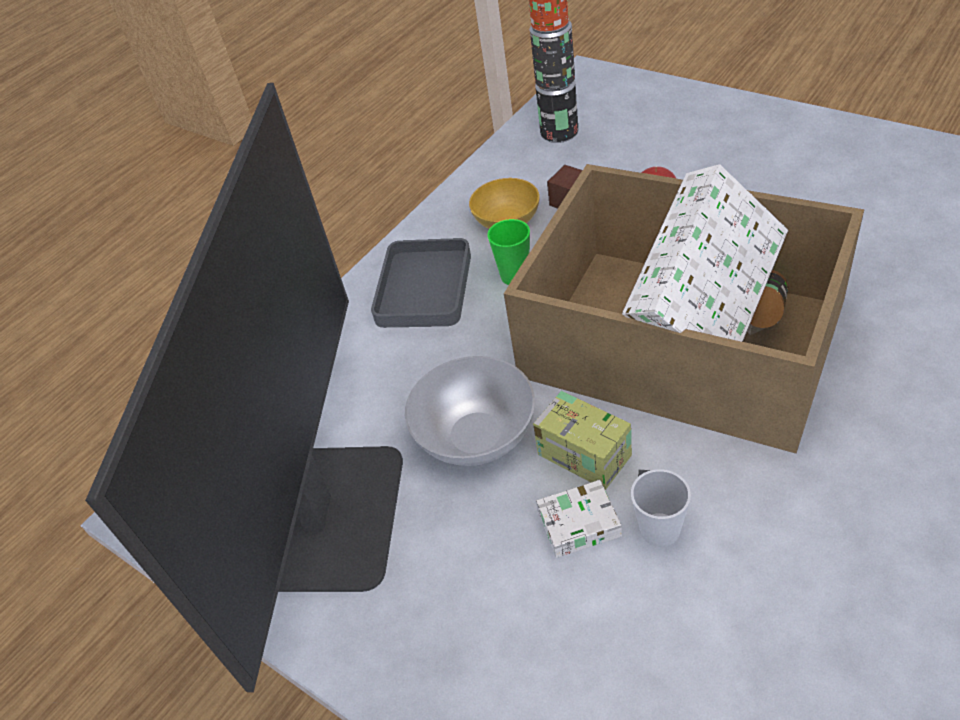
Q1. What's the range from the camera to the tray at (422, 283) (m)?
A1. 1.466

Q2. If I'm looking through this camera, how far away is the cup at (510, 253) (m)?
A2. 1.373

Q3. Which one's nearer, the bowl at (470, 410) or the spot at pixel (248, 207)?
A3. spot at pixel (248, 207)

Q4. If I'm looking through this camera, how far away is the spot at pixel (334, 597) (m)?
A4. 1.098

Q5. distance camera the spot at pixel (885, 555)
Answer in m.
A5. 1.033

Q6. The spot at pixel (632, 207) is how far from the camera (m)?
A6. 1.350

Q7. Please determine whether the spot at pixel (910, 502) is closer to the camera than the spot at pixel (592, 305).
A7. yep

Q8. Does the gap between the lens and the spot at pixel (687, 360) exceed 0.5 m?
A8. yep

